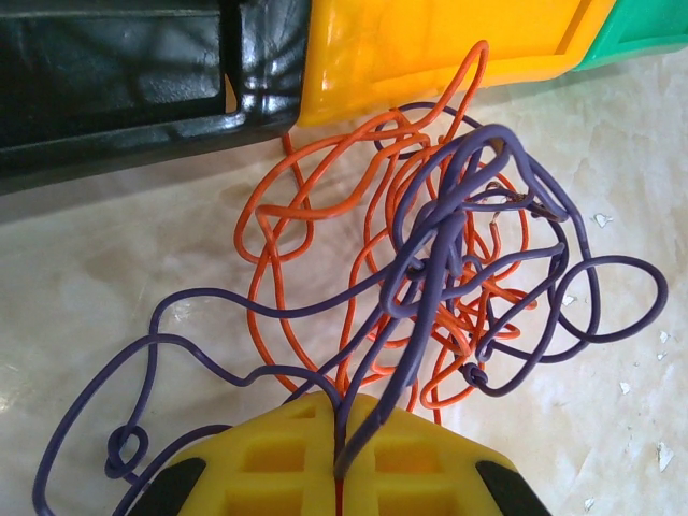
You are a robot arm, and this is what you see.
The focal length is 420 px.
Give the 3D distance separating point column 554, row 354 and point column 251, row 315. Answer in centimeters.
roughly 12.7 cm
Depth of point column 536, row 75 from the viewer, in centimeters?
I'd say 14.0 cm.
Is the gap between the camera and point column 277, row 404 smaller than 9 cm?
no
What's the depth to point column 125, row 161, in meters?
0.074 m, roughly.
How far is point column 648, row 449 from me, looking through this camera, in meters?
That's 0.192 m.
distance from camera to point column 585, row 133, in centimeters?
Somewhere near 20.6 cm.
